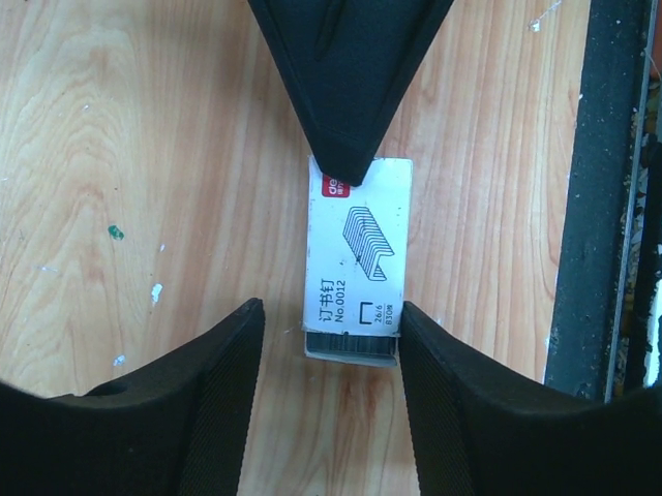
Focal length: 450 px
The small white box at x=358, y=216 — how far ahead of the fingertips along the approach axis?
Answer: 0.5 inches.
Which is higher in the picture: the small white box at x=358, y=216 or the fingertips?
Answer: The small white box at x=358, y=216.
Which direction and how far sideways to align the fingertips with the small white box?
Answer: 0.3 inches to the right.
